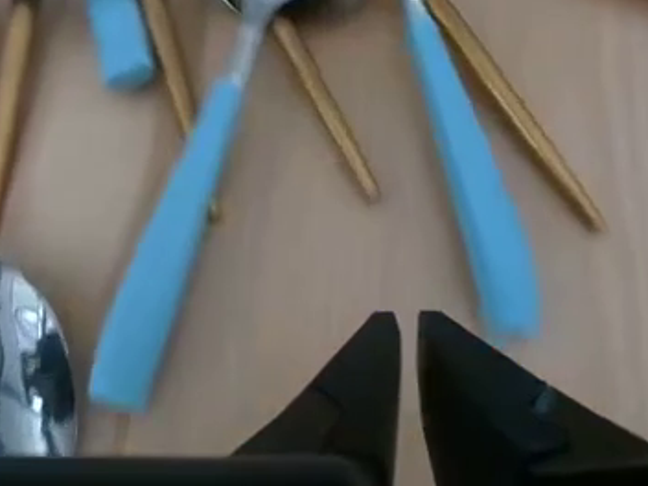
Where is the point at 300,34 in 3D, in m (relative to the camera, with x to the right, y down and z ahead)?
(-0.007, -0.062, 0.176)

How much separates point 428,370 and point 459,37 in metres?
0.110

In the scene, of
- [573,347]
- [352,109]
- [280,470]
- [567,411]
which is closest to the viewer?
[280,470]

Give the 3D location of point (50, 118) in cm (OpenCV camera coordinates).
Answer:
(-8.0, -3.6, 17.6)

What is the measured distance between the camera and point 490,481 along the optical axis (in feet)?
0.222

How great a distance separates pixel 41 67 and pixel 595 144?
0.163 metres

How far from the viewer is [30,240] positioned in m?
0.166

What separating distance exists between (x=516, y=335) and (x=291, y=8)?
4.33 inches

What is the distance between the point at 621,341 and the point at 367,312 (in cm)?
6.3

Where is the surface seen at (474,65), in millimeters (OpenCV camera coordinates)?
(42, -50, 165)

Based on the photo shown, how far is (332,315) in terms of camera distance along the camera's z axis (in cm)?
15.2

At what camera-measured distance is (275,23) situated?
0.563 ft

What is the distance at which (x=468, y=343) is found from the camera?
8.9 centimetres

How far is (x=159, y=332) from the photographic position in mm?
146

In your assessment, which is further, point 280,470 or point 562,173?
point 562,173

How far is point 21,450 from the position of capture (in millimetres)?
145

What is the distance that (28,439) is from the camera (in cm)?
14.5

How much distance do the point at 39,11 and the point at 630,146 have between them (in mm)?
178

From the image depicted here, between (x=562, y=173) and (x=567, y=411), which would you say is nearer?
(x=567, y=411)

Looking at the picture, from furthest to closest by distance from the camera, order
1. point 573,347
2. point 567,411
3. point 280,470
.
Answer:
1. point 573,347
2. point 567,411
3. point 280,470

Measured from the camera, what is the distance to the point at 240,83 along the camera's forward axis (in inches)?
6.46

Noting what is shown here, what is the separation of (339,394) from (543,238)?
9.9 cm

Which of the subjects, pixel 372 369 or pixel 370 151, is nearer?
pixel 372 369
